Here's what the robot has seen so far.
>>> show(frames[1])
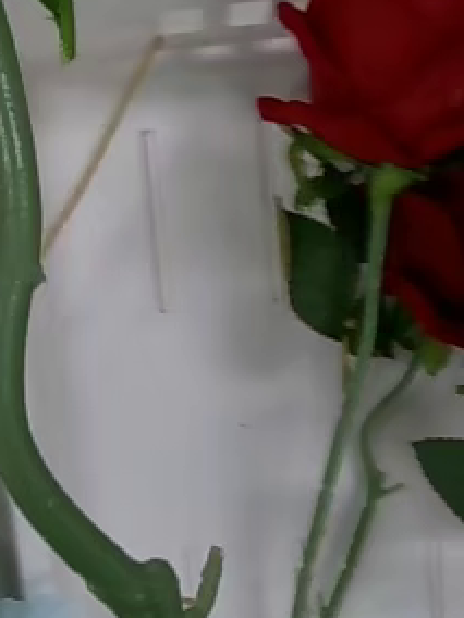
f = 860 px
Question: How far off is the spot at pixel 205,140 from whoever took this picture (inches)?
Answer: Depth: 14.0 inches.

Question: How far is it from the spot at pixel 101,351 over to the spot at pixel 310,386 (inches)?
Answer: Approximately 3.5 inches.

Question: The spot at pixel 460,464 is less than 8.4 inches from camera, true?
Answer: No.

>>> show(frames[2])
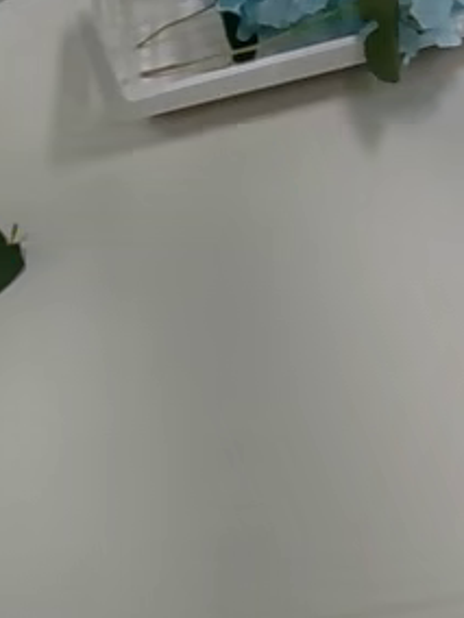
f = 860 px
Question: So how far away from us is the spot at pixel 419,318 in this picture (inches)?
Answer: It's roughly 23.0 inches from the lens.

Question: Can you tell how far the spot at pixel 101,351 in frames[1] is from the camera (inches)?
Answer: That's 14.0 inches.

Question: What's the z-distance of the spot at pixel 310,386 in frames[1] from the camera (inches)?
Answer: 14.3 inches or so.

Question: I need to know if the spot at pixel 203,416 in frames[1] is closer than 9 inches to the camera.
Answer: No.

